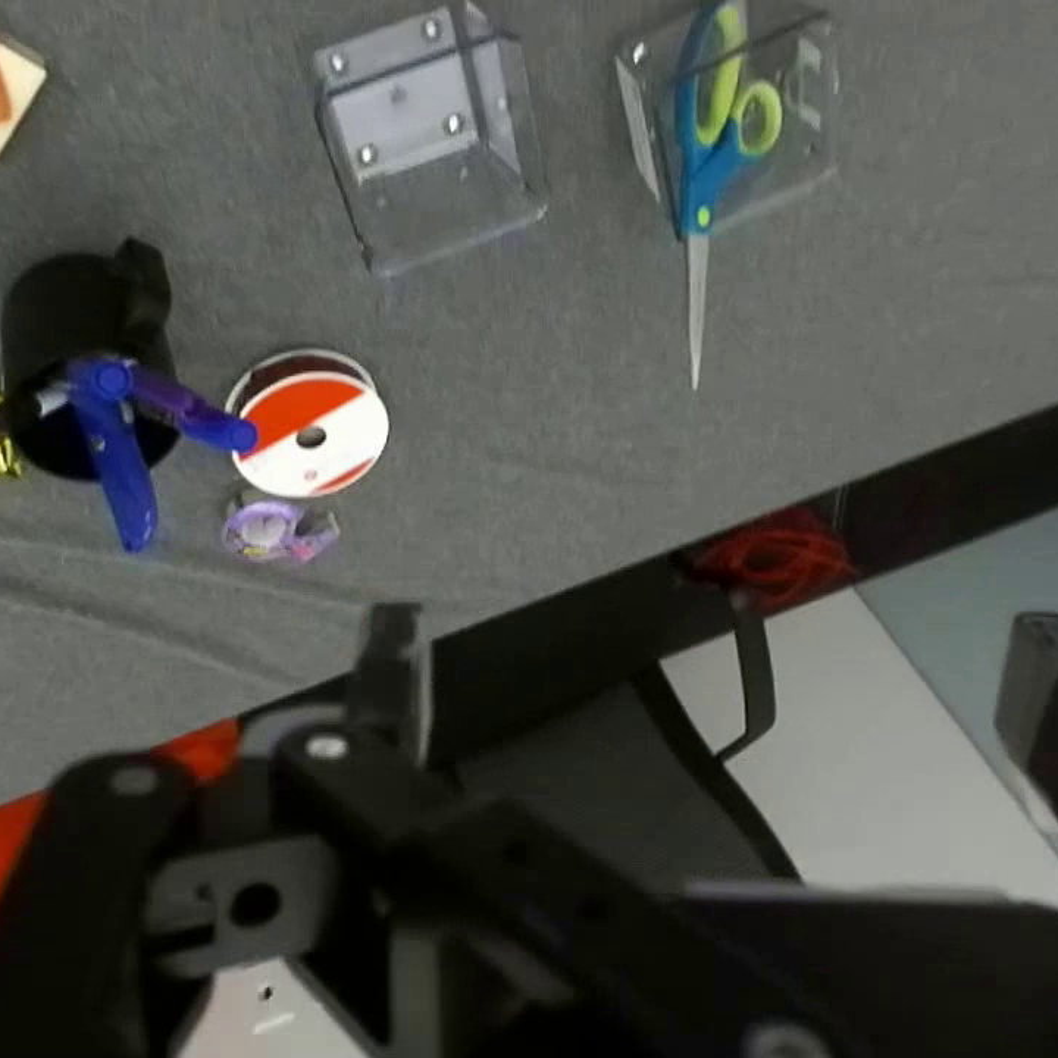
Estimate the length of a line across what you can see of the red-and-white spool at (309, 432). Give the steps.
Physical size: about 9.9 cm
Edge pixels: (298, 350), (319, 496)
Apparent size = sqrt((319 - 298)^2 + (496 - 350)^2) = 148 px
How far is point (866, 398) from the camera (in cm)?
86.8
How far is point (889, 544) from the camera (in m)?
2.10
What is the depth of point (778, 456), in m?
0.88
